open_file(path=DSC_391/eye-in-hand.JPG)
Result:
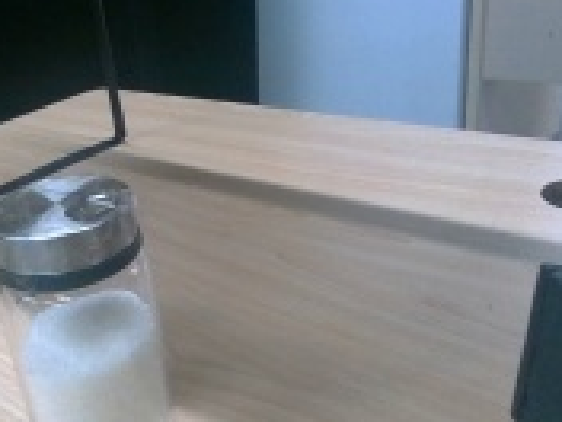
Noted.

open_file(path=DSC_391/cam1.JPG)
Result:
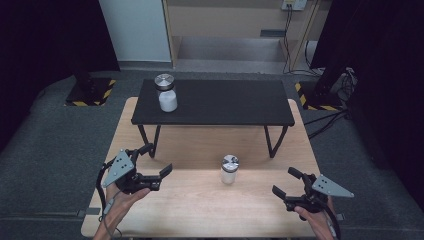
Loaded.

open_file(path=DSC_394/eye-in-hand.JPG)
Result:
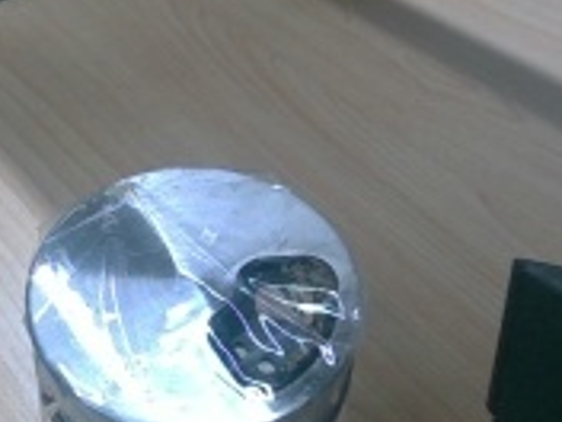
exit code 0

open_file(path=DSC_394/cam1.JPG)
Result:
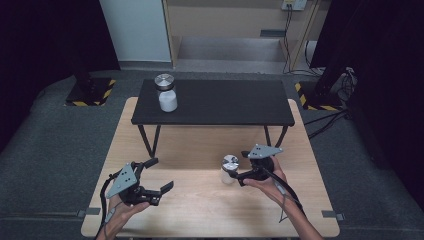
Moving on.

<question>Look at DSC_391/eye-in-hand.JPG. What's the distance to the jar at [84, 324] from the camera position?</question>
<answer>I'd say 27.7 cm.</answer>
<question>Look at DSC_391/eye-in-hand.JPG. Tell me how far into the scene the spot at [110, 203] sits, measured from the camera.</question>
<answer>28.0 cm, roughly.</answer>
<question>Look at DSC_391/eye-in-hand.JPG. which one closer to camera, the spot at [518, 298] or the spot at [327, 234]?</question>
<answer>That would be the spot at [518, 298].</answer>
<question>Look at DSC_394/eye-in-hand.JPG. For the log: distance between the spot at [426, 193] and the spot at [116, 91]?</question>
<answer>About 20.7 cm, straight-line.</answer>
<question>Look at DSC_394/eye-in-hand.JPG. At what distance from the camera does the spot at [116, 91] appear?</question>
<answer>Somewhere near 45.9 cm.</answer>
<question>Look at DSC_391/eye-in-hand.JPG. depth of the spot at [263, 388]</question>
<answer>About 36.6 cm from the camera.</answer>
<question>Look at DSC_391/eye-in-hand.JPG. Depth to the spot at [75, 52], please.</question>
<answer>It's roughly 110.4 cm from the lens.</answer>
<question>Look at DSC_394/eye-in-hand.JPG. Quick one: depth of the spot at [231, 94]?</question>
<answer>About 46.3 cm.</answer>
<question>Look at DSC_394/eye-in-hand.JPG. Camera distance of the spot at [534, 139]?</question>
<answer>About 45.2 cm.</answer>
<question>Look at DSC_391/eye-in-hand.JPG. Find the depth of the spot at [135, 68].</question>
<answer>The depth is 139.0 cm.</answer>
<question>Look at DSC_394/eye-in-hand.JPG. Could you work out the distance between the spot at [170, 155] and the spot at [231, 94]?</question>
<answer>It's about 7.0 cm.</answer>
